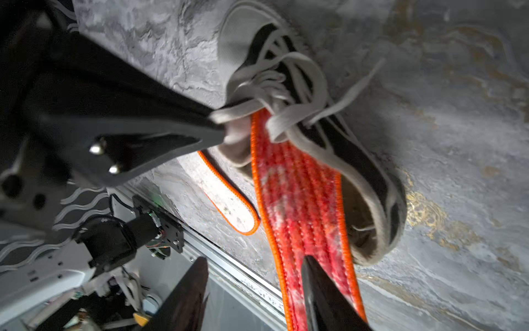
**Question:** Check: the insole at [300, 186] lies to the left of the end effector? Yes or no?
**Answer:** no

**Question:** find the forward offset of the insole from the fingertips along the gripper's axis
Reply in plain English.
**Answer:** 5.2 centimeters ahead.

